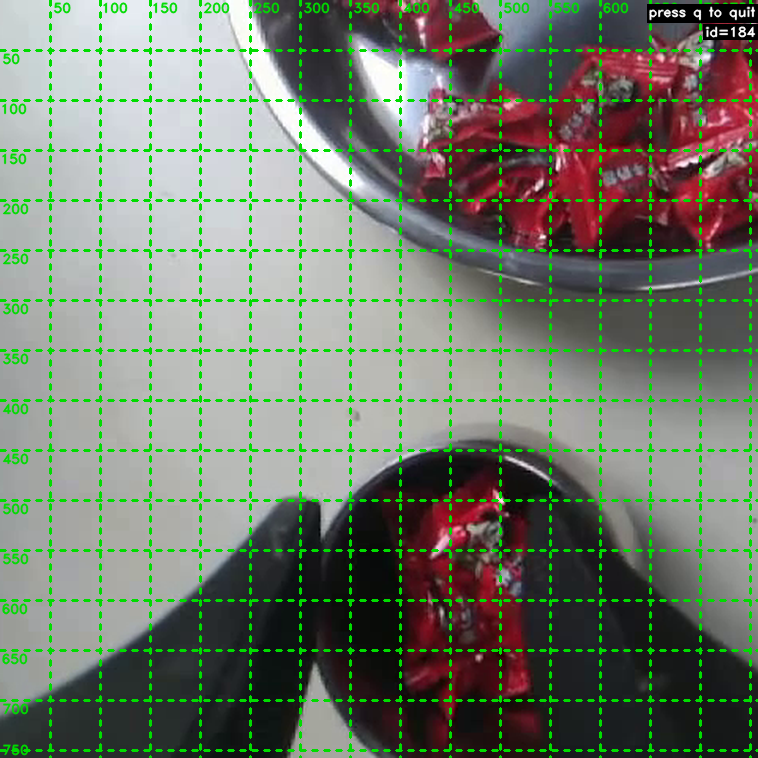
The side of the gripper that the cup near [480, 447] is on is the right.
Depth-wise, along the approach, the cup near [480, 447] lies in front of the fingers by 4 centimeters.
